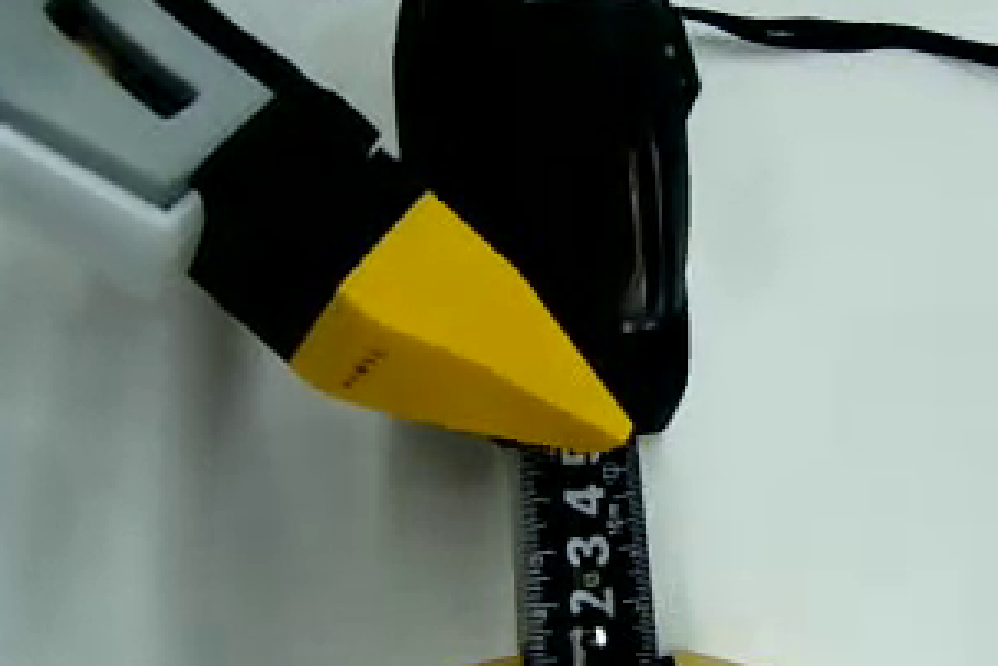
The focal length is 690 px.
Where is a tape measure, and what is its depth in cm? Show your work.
Position in the image: (584, 588)
Edges: (517, 588), (648, 578)
Size in pixels = sqrt((648 - 517)**2 + (588 - 578)**2) = 131 px
Real size ~ 2.3 cm
Depth = focal length * real size / size in pixels = 690 * 2.3 / 131 = 12.1 cm
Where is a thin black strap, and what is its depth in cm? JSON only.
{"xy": [811, 34], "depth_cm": 19.6}
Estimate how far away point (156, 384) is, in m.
0.156
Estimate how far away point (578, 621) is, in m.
0.110
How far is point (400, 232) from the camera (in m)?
0.085
